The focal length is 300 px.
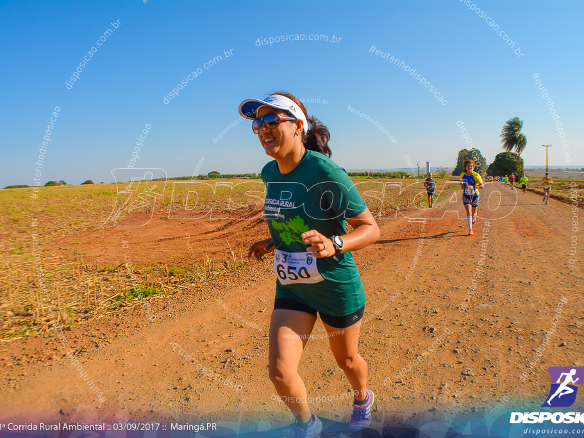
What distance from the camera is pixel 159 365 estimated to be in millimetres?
3242

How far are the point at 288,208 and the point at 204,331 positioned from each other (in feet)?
8.56

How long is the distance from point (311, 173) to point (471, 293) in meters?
3.76

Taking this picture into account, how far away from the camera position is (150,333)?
392 cm

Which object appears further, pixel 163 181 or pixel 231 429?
pixel 163 181

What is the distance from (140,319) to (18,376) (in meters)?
1.33

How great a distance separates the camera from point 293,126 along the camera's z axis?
6.96ft

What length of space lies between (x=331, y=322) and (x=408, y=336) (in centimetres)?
186

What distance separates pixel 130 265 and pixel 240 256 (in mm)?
2378

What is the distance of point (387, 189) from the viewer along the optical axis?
2510cm

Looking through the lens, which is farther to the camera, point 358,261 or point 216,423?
point 358,261

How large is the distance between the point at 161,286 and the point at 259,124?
437 cm

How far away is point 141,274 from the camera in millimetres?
6297

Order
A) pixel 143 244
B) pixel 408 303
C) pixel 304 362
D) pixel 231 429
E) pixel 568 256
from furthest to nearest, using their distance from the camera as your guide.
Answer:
pixel 143 244, pixel 568 256, pixel 408 303, pixel 304 362, pixel 231 429

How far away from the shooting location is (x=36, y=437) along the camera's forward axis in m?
2.42

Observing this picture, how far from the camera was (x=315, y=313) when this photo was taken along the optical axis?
2.15 metres

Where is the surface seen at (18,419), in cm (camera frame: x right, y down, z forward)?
(-225, 166, 261)

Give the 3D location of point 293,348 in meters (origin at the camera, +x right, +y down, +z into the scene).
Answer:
(0.02, 0.81, 1.90)

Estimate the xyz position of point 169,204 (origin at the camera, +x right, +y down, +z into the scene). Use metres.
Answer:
(-8.64, -1.05, 21.93)

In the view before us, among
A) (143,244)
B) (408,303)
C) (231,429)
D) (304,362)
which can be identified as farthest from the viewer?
(143,244)

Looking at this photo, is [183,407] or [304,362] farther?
[304,362]

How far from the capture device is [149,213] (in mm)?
19056

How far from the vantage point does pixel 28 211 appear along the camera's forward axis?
48.5 feet
